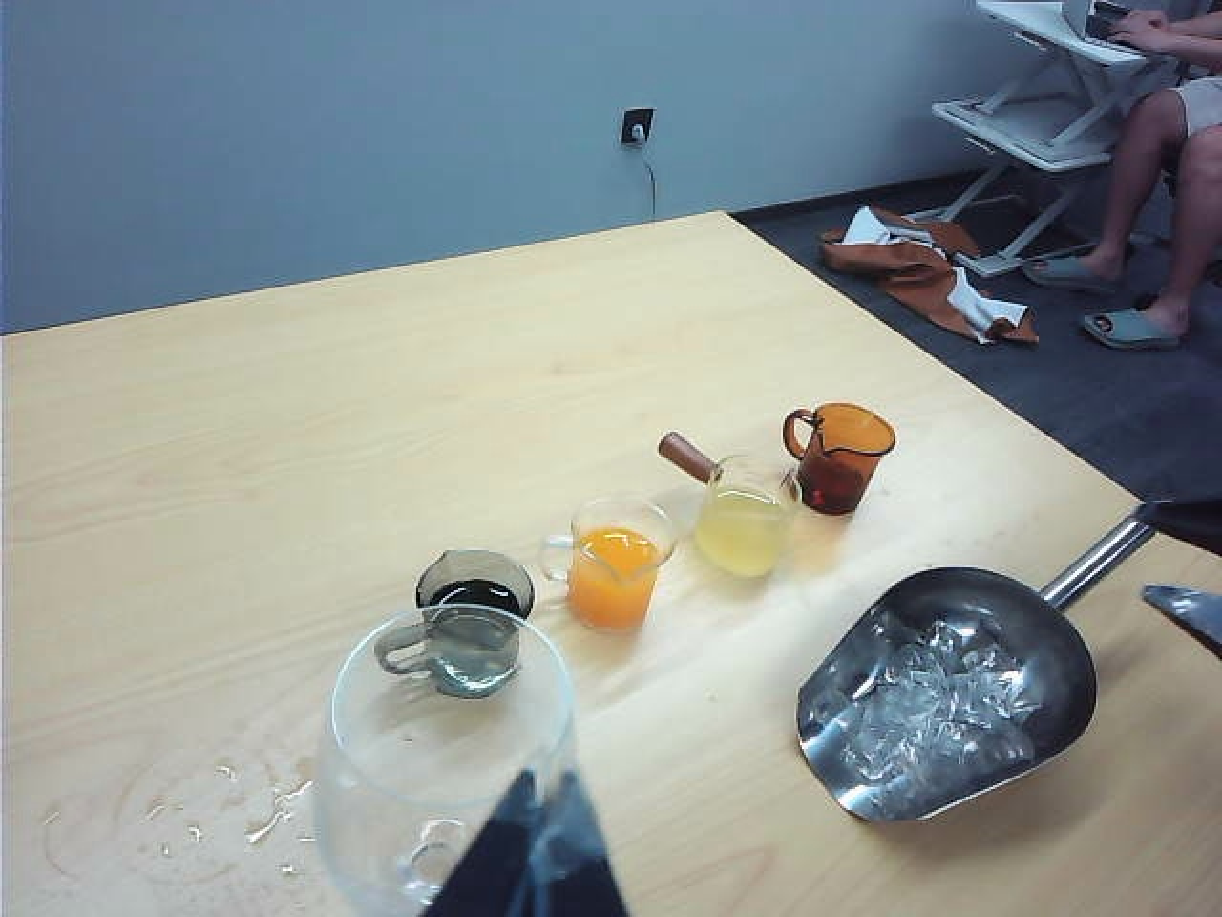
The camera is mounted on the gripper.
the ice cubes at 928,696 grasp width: 110 mm
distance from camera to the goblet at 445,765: 433 mm
